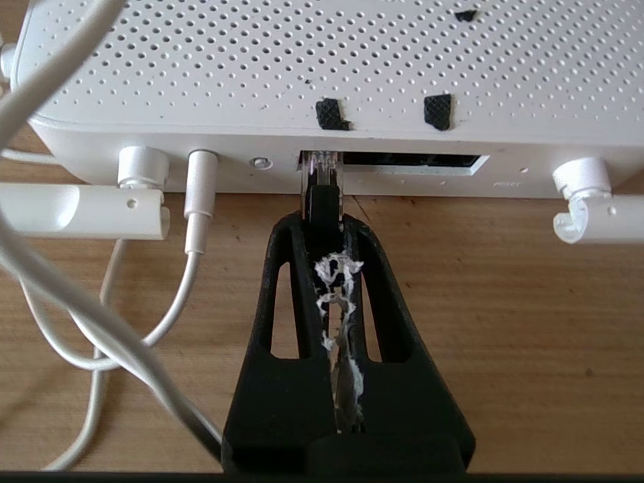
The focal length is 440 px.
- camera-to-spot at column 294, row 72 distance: 12 cm
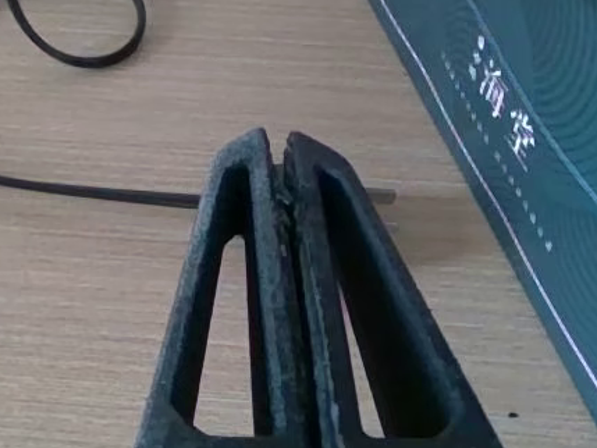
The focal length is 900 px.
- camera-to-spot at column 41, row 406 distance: 25 cm
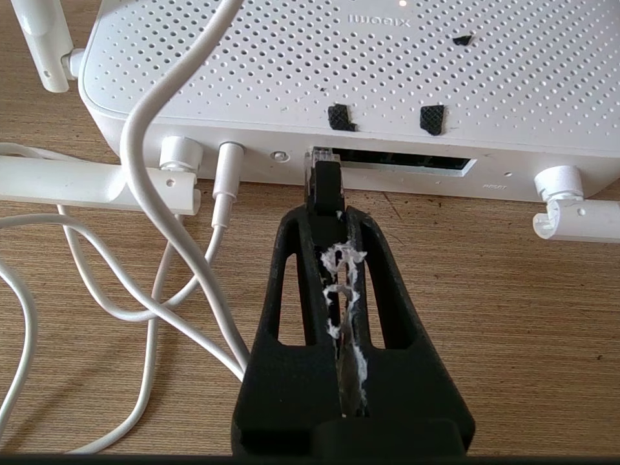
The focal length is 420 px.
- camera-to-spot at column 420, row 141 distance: 13 cm
